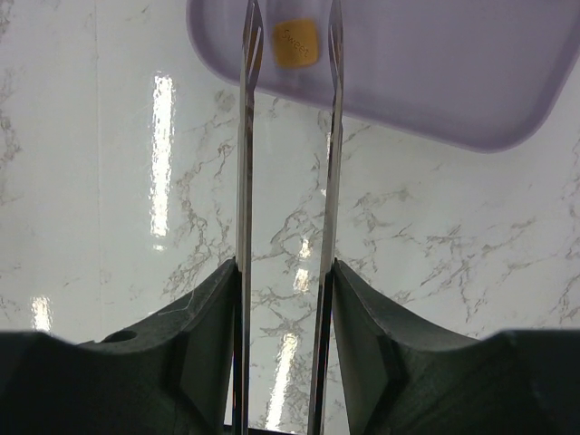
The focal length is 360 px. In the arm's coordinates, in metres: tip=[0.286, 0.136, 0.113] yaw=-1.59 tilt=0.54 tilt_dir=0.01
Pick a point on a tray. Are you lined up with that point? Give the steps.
Tray: pixel (435, 73)
Spot straight below the gripper: (286, 201)
Offset right in the image ≈ 0.090 m
Offset up in the image ≈ 0.083 m
Image right, in the arm's axes = (cos(yaw), sin(yaw)) = (cos(-1.59), sin(-1.59)) = (-0.019, -1.000)
Image up, in the arm's axes = (-sin(yaw), cos(yaw)) = (1.000, -0.019)
Move = offset right · image right + offset up · image up = 0.090 · (-0.019, -1.000) + 0.083 · (1.000, -0.019) = (0.081, -0.092) m
Target = tip + move = (0.286, 0.136) + (0.081, -0.092) = (0.367, 0.044) m
Length of the move = √(0.081² + (-0.092)²) = 0.123 m
Lined up (within 0.02 m)? 0.123 ≥ 0.02, so no
